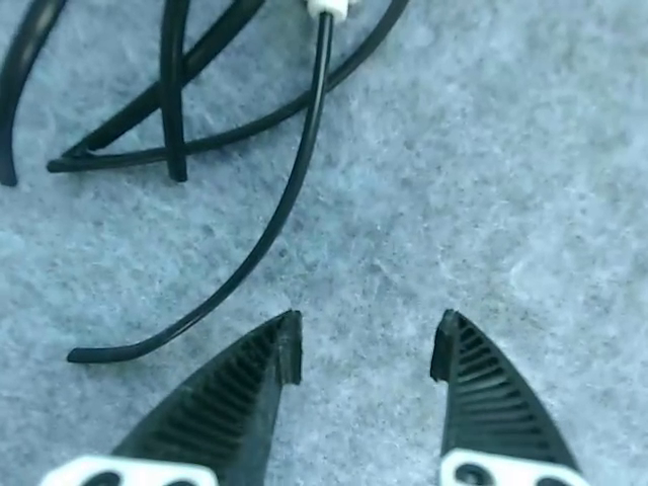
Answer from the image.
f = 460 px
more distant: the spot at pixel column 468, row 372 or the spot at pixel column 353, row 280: the spot at pixel column 353, row 280
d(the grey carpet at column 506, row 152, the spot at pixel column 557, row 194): 2.0 cm
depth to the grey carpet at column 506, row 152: 13.3 cm
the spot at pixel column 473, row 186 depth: 13.4 cm
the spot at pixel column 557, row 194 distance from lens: 13.4 cm
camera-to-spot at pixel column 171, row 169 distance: 12.9 cm
